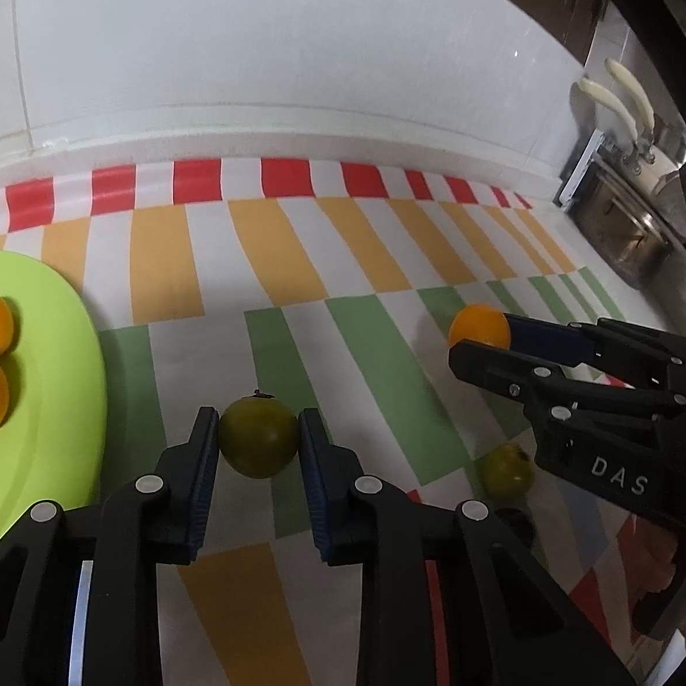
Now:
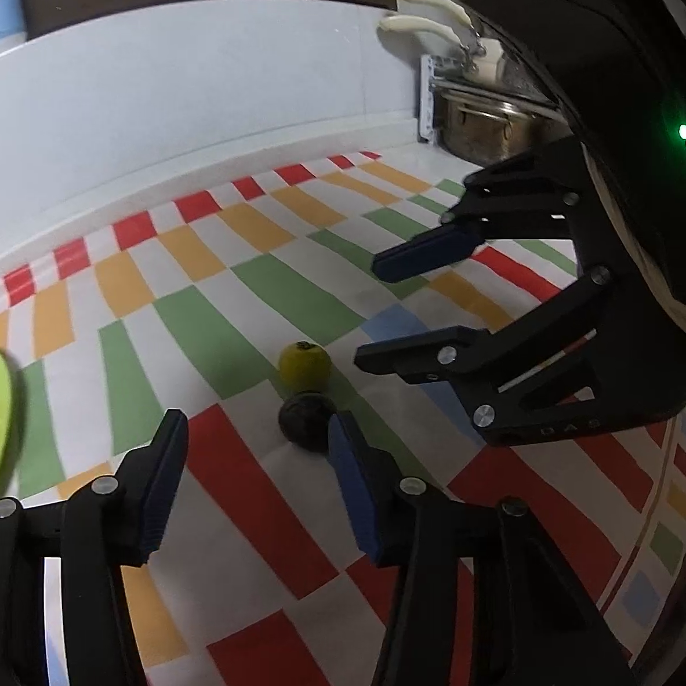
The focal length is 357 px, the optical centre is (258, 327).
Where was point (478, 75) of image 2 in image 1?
[637, 177]
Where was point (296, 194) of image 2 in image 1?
[463, 216]
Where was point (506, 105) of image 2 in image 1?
[648, 218]
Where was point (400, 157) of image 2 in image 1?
[545, 216]
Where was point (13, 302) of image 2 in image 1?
[97, 211]
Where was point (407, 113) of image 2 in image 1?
[556, 171]
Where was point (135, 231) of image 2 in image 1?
[285, 178]
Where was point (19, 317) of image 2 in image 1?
[106, 239]
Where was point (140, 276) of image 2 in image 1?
[298, 248]
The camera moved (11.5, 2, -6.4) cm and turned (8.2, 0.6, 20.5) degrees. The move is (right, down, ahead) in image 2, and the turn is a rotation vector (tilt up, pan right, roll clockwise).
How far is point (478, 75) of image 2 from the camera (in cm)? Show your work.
In image 1: (637, 177)
Lens distortion: too large to triangulate
Estimated depth ≈ 36.7 cm
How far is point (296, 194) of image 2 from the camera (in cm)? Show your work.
In image 1: (463, 216)
Lens distortion: too large to triangulate
Estimated depth ≈ 38.5 cm
